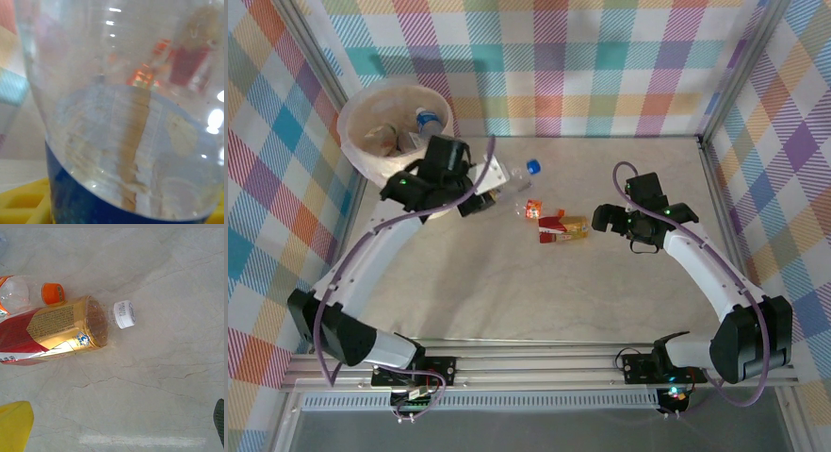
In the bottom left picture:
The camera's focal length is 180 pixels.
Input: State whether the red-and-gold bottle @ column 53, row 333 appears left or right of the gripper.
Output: Left.
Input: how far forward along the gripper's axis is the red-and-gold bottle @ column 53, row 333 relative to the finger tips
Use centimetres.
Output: 11.7 centimetres.
